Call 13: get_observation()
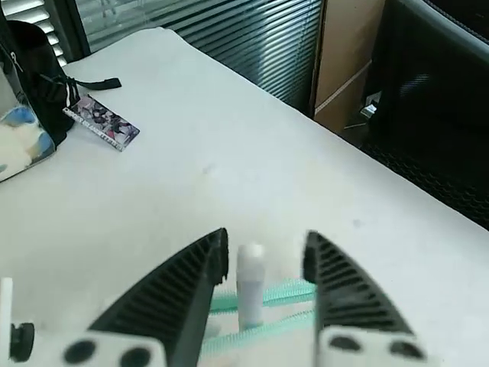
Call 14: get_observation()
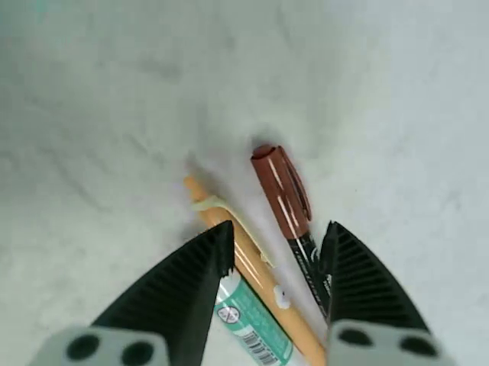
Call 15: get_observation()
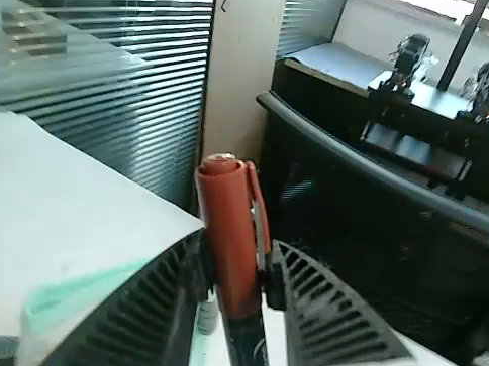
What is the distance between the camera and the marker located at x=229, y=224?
12.7 cm
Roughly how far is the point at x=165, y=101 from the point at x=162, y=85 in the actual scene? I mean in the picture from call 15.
5.2 cm
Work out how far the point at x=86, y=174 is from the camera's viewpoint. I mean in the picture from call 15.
69.6 cm
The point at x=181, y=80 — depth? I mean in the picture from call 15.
133.1 cm
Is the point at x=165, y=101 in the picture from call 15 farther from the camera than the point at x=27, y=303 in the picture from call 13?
Yes
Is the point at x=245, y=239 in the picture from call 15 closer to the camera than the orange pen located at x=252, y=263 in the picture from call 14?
Yes
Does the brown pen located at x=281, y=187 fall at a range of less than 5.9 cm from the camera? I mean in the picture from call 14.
No
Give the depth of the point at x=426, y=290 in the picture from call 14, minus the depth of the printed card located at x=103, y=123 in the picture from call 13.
-33.1 cm
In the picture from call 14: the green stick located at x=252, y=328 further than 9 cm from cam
Yes
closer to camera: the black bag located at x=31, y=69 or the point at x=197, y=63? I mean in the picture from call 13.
The black bag located at x=31, y=69
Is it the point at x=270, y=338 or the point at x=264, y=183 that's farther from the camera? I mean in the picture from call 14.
The point at x=270, y=338
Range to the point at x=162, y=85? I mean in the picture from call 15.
126.8 cm
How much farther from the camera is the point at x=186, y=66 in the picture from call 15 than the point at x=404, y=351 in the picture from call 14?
124.8 cm
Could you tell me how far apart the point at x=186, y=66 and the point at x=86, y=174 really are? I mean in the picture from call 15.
70.7 cm
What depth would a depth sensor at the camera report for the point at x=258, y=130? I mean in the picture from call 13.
55.2 cm
